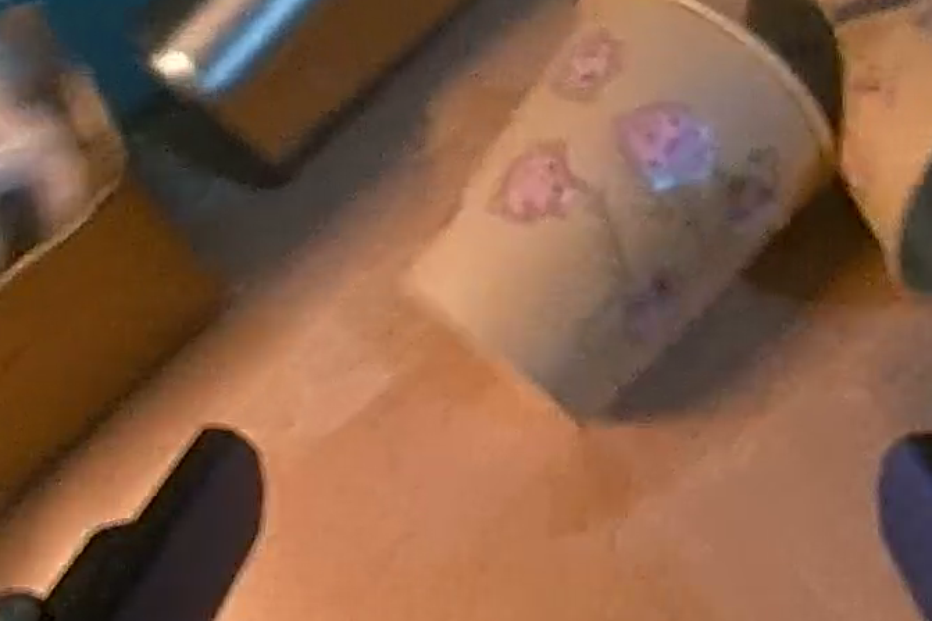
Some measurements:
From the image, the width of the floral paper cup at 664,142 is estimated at 58 mm.
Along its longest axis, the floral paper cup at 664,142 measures 83 mm.
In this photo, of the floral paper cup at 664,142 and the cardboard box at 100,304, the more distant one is the cardboard box.
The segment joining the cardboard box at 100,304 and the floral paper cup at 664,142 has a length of 155 mm.
